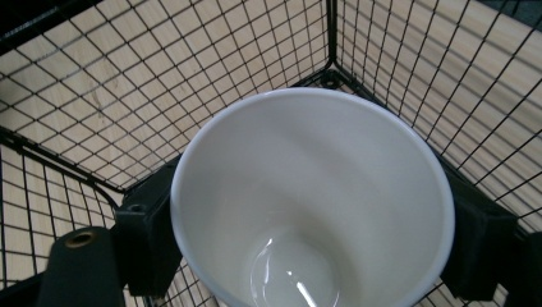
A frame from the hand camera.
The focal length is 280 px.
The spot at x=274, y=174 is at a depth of 9.8 cm.
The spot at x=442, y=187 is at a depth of 6.6 cm.
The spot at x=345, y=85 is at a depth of 22.5 cm.
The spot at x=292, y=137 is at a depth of 8.9 cm.
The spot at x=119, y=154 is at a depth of 24.8 cm.
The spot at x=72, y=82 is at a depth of 31.1 cm.
